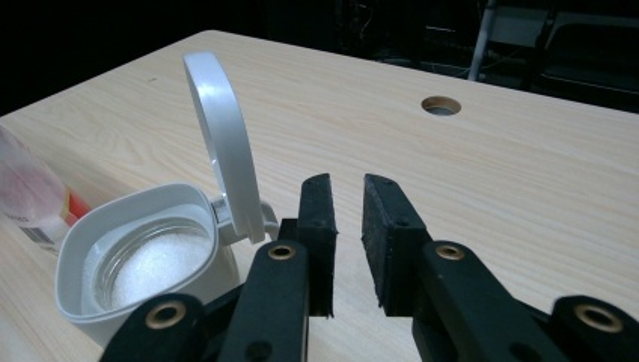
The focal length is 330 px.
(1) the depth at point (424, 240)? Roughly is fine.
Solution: The camera is 76 mm from point (424, 240).
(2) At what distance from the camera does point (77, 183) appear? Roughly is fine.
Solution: 361 mm, roughly.
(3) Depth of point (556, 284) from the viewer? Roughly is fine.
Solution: Point (556, 284) sits about 237 mm away.
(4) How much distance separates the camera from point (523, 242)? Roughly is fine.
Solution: Around 265 mm.
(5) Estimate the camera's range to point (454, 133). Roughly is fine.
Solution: 377 mm from the camera.
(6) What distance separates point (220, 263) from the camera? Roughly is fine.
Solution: Roughly 159 mm.
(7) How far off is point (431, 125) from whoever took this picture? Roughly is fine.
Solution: 390 mm.
